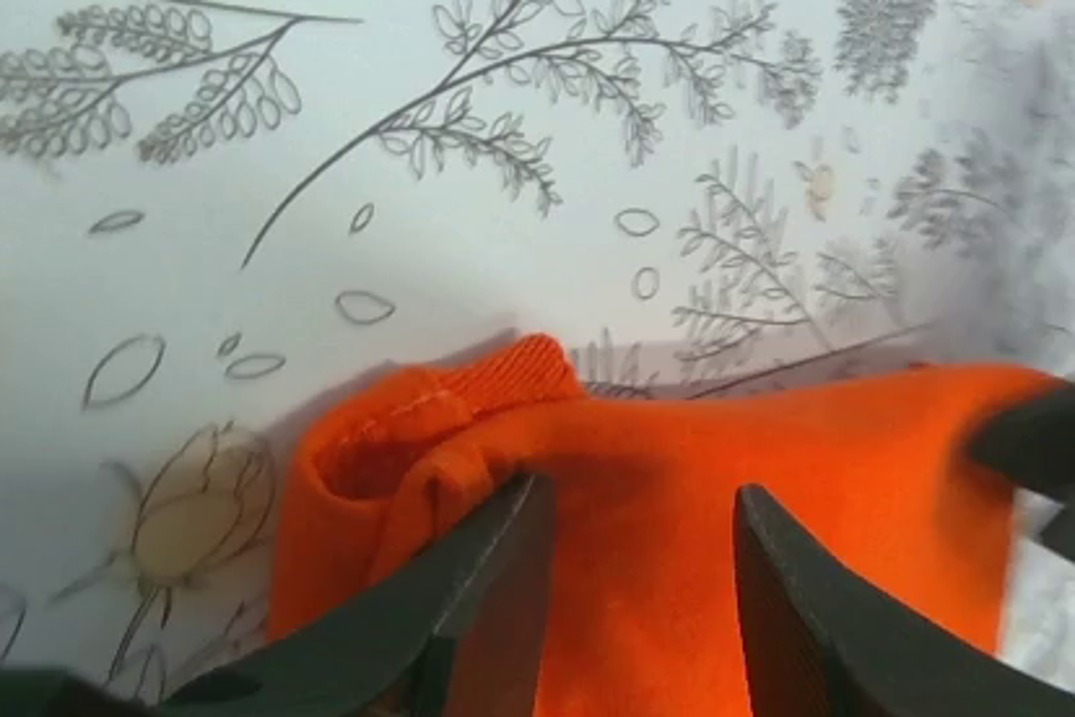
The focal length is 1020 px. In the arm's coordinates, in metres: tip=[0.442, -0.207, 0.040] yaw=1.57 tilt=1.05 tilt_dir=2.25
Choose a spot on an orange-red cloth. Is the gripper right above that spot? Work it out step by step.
Orange-red cloth: pixel (868, 500)
Spot straight below the gripper: (596, 491)
Gap right in the picture ≈ 0.072 m
Gap up in the picture ≈ -0.024 m
Picture right, in the arm's axes = (cos(yaw), sin(yaw)) = (cos(1.57), sin(1.57)) = (0.001, 1.000)
Picture up, in the arm's axes = (-sin(yaw), cos(yaw)) = (-1.000, 0.001)
Move = gap right * picture right + gap up * picture up = 0.072 * (0.001, 1.000) + (-0.024) * (-1.000, 0.001) = (0.024, 0.072) m
Goal = tip + move = (0.442, -0.207) + (0.024, 0.072) = (0.466, -0.135) m
Length of the move = sqrt(0.024^2 + 0.072^2) = 0.076 m
Lined up (within 0.02 m)? 0.076 >= 0.02, so no
